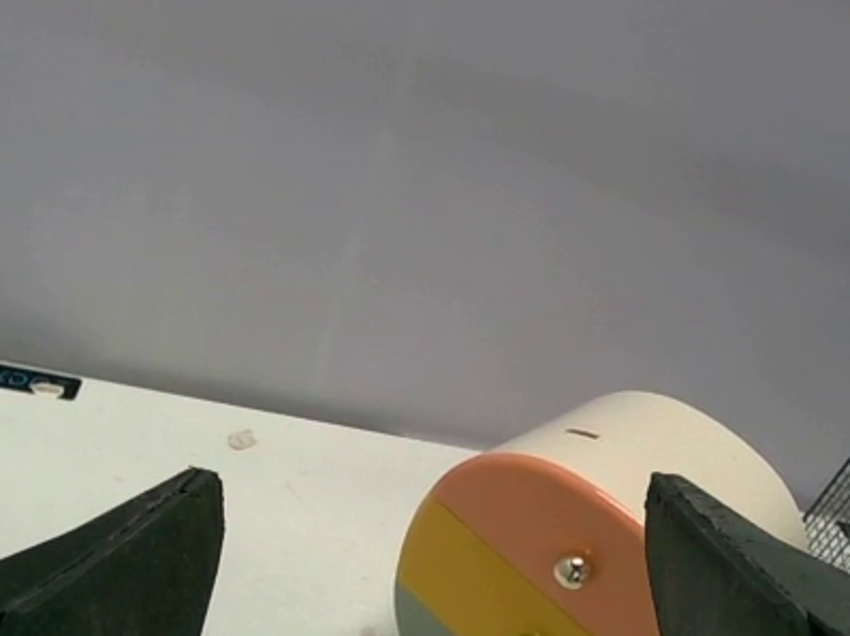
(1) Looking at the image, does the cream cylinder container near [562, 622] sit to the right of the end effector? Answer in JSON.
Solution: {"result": true}
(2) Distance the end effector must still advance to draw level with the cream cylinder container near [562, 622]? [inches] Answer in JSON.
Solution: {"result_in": 5.2}
